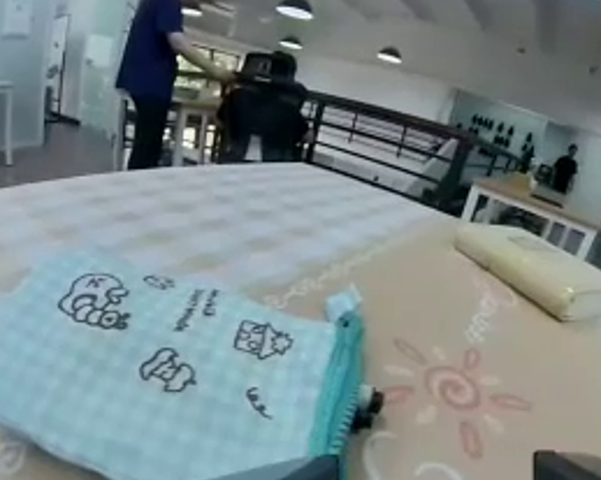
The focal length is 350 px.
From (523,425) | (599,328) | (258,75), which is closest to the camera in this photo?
(523,425)

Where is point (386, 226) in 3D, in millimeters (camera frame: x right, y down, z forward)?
(134, -24, 556)

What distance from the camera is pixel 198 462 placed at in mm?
141

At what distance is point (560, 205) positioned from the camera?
5.581ft

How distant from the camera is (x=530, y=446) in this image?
0.159 meters

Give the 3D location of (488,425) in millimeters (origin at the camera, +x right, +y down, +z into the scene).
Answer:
(111, 118, 178)

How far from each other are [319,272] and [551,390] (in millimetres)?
246

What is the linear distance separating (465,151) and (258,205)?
235.2cm

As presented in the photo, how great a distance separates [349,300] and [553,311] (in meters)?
0.257

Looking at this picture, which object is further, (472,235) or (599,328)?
(472,235)

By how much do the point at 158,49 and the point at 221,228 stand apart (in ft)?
6.762

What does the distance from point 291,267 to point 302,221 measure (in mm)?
153

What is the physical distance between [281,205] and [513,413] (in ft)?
1.459

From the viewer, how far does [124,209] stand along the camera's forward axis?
44.2cm

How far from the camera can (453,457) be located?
15.7 cm

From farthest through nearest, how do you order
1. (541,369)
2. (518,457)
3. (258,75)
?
(258,75), (541,369), (518,457)

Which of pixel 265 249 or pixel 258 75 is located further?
pixel 258 75

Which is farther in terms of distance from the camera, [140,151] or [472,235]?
[140,151]

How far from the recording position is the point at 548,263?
0.381 m

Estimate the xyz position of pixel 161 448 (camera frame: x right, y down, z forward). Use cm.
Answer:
(-6.7, 8.8, 14.6)

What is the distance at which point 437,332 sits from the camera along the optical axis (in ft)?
0.918

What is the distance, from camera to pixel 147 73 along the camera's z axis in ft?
6.763

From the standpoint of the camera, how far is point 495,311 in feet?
1.073
